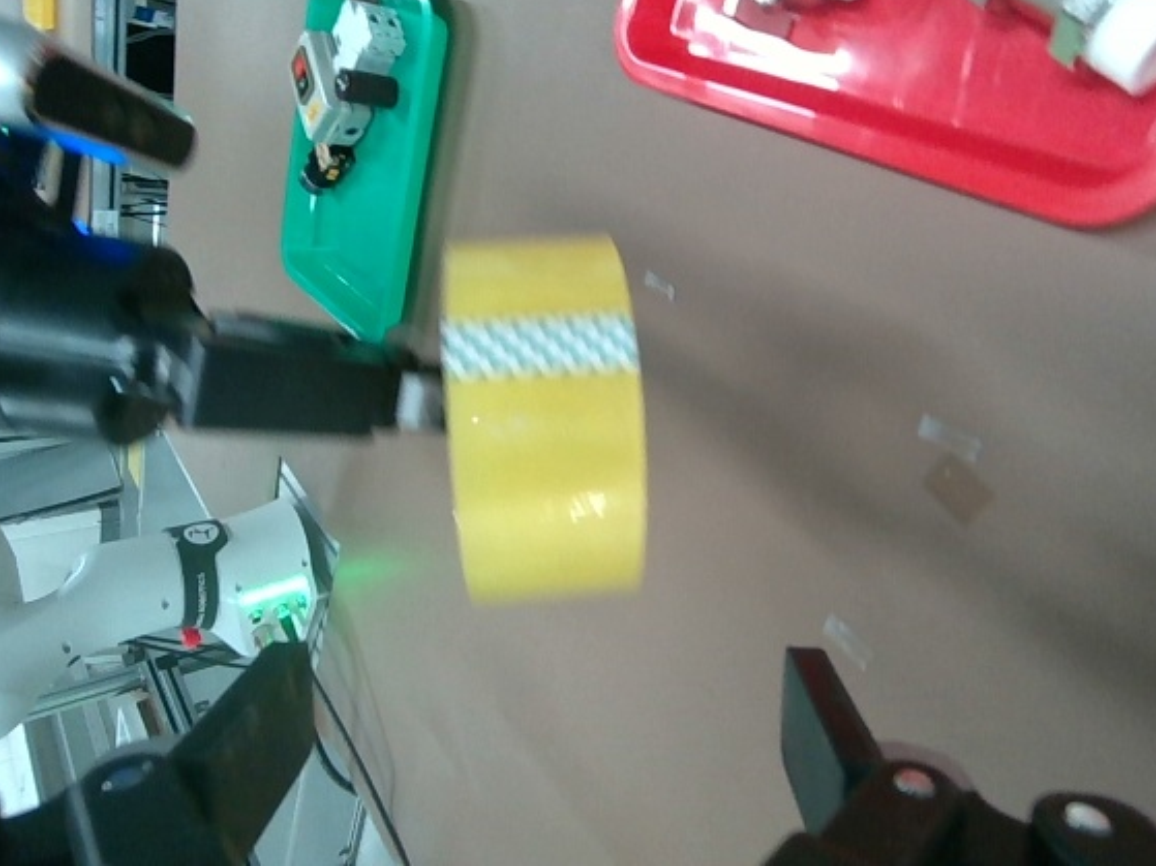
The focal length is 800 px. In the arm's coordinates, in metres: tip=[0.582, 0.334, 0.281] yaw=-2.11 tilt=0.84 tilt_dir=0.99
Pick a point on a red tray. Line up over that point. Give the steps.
Red tray: at (927, 85)
Where the gripper would land: (1053, 465)
Gap right in the picture: about -0.060 m
Gap up in the picture: about 0.178 m
Picture right, in the arm's axes = (cos(yaw), sin(yaw)) = (cos(-2.11), sin(-2.11)) = (-0.513, -0.858)
Picture up, in the arm's axes = (-sin(yaw), cos(yaw)) = (0.858, -0.513)
Move = gap right * picture right + gap up * picture up = -0.060 * (-0.513, -0.858) + 0.178 * (0.858, -0.513) = (0.184, -0.040) m
Goal = tip + move = (0.582, 0.334) + (0.184, -0.040) = (0.766, 0.294) m
Length of the move = sqrt(0.184^2 + (-0.040)^2) = 0.188 m
Lined up before the move (within 0.02 m)? 0.188 >= 0.02, so no
